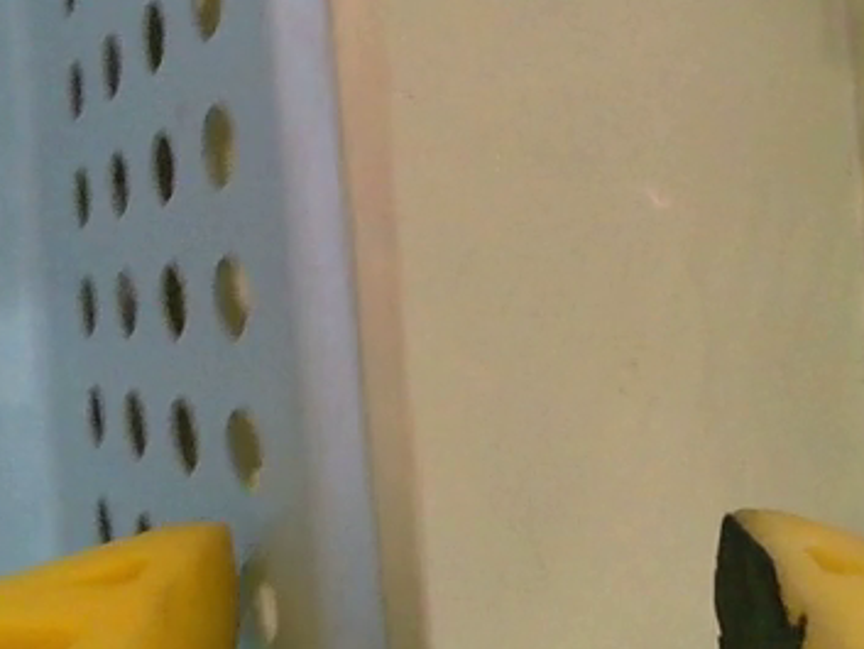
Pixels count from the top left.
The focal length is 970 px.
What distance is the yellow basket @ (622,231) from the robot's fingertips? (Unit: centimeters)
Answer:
13.0
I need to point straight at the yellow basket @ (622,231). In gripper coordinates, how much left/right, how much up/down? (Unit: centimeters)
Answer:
3.3 to the right; 2.7 down
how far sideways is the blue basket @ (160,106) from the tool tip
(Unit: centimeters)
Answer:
3.6 to the left
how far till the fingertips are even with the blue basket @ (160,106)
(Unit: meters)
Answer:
0.034
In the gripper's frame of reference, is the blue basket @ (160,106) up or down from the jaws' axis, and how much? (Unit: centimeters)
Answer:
3.4 up
